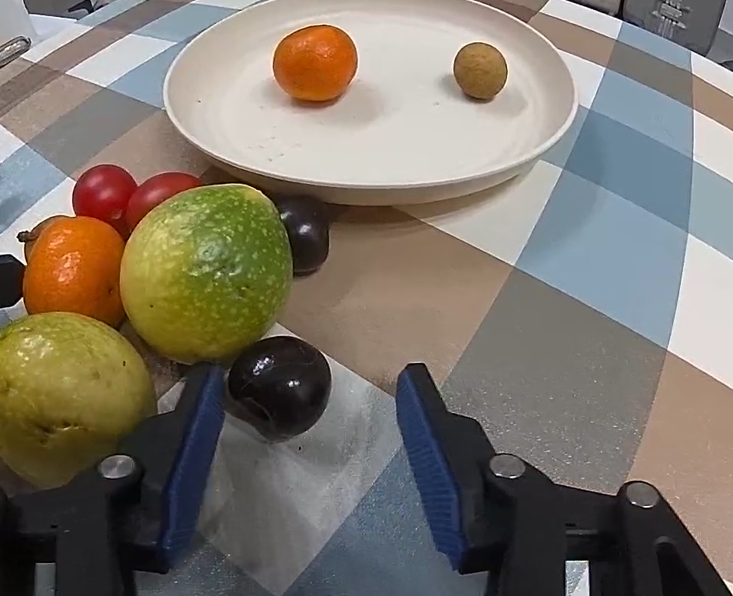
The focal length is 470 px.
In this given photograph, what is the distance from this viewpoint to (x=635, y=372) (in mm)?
137

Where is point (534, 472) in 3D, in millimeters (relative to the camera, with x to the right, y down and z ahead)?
(31, 32, 79)

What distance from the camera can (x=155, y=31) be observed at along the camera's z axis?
0.963 ft

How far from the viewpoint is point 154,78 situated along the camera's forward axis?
247 millimetres

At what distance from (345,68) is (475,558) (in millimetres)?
203

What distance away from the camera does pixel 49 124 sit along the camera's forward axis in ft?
0.737

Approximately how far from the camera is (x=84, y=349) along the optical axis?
95 mm

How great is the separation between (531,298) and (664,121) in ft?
0.550

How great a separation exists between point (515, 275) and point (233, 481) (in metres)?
0.113

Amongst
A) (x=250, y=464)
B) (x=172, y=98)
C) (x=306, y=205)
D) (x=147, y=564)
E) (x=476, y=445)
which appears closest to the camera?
(x=147, y=564)

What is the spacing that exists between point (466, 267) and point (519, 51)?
149mm

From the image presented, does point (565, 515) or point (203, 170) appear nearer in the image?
point (565, 515)

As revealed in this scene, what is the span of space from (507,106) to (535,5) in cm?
18.3

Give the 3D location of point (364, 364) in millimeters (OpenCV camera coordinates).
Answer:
(0, 20, 141)

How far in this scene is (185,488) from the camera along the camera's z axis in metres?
0.077

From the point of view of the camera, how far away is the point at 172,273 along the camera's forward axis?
0.110 meters

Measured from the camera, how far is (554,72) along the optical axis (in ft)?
0.669

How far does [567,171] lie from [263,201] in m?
0.137

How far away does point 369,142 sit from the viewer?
0.655 feet

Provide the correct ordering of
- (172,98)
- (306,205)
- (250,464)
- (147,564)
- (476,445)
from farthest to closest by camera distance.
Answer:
1. (172,98)
2. (306,205)
3. (250,464)
4. (476,445)
5. (147,564)

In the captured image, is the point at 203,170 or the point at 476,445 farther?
the point at 203,170

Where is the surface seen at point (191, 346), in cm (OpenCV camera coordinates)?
(-4.5, 1.3, 11.7)

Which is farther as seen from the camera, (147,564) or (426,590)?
(426,590)
